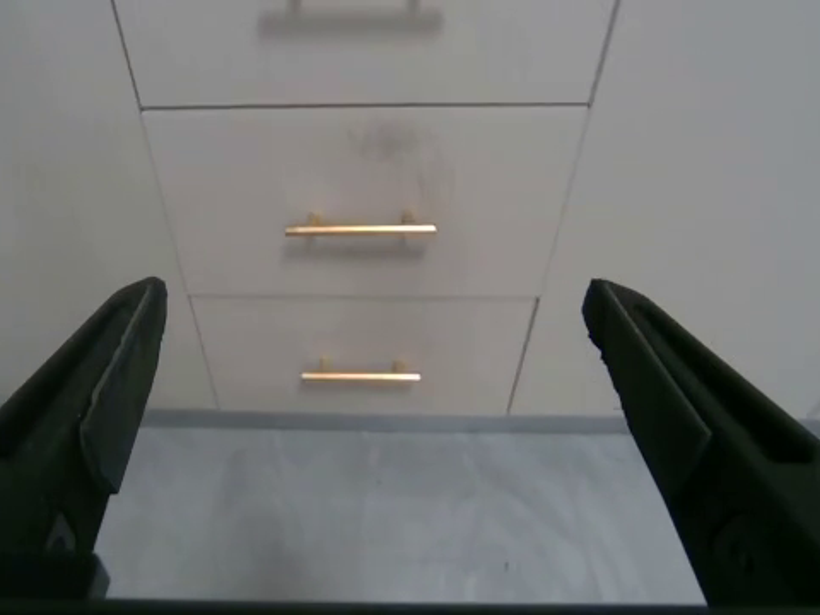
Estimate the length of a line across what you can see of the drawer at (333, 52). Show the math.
Physical size ≈ 40.6 cm
Endpoints: (128, 52), (600, 52)
Apparent size = 600 - 128 = 472 px
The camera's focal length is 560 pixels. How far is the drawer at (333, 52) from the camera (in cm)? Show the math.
Depth = focal length · physical size / apparent size = 560 · 40.6 / 472 = 48.2 cm
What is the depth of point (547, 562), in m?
0.780
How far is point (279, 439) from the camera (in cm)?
88.9
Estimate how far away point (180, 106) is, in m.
0.514
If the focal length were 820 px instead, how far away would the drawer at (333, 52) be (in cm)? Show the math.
Depth = focal length · physical size / apparent size = 820 · 40.6 / 472 = 70.5 cm
